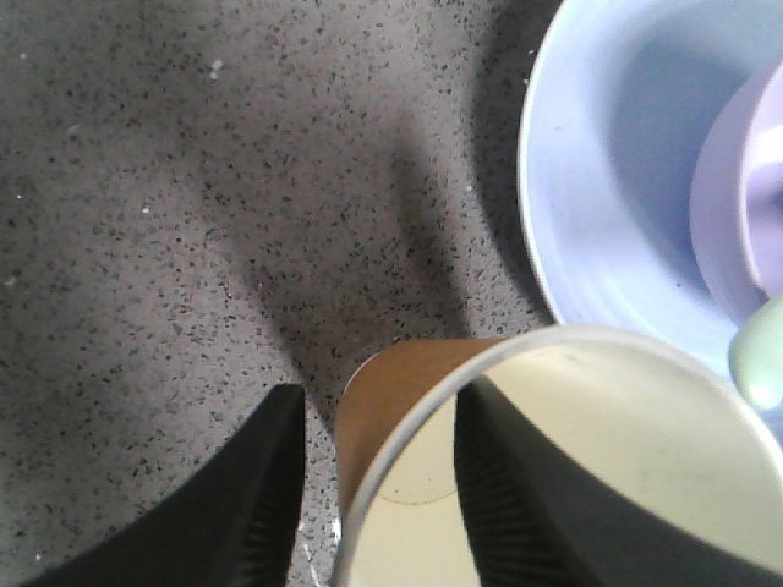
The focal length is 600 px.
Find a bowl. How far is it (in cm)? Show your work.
Location: (738, 176)
Edges: (736, 92), (736, 323)
Span in the image = 323 - 92 = 231 px
True span: about 7.8 cm
Depth = focal length * true span / span in the image = 600 * 7.8 / 231 = 20.3 cm
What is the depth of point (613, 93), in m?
0.236
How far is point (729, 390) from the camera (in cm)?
11.2
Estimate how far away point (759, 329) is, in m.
0.172
